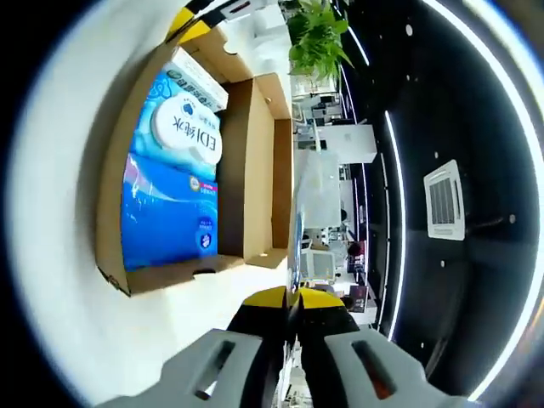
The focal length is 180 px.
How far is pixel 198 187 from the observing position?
7.26 inches

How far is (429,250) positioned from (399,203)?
1.410 meters

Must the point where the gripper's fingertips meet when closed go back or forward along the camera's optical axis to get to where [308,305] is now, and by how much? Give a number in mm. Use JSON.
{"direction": "back", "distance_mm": 46}

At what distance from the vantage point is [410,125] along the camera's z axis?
2.502m

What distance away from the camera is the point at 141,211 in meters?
0.113

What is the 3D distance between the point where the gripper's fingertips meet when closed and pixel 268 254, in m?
0.173

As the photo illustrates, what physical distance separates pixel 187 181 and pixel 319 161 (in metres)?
0.952

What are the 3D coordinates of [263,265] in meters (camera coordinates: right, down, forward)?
(-0.027, 0.074, 0.221)

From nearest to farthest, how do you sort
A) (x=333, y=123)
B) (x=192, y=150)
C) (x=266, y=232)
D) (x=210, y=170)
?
(x=192, y=150) < (x=210, y=170) < (x=266, y=232) < (x=333, y=123)

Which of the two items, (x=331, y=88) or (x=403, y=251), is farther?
(x=331, y=88)

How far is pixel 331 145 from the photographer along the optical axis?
463.0cm

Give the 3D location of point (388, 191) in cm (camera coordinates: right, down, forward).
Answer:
(257.3, -39.8, 393.3)

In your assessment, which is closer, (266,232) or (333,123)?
(266,232)

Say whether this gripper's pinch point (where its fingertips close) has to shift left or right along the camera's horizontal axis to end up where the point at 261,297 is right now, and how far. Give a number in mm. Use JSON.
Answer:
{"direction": "left", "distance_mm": 24}

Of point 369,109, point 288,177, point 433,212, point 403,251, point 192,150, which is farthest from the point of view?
point 369,109

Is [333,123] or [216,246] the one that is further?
[333,123]

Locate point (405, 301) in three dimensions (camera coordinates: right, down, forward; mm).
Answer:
(2547, 1982, 2778)

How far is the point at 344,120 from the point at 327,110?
1.913 ft

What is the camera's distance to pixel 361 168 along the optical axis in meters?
4.804

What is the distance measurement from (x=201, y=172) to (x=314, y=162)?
0.909 metres

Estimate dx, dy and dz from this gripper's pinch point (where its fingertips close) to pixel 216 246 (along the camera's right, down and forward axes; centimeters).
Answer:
(-9.7, -0.7, 8.3)

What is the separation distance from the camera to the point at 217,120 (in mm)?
205

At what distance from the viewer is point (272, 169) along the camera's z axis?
1.211ft

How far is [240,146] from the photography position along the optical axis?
23.1 cm

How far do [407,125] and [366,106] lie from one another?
2.067m

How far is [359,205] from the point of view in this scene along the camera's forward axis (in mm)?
4900

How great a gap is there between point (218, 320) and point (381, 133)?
4.903m
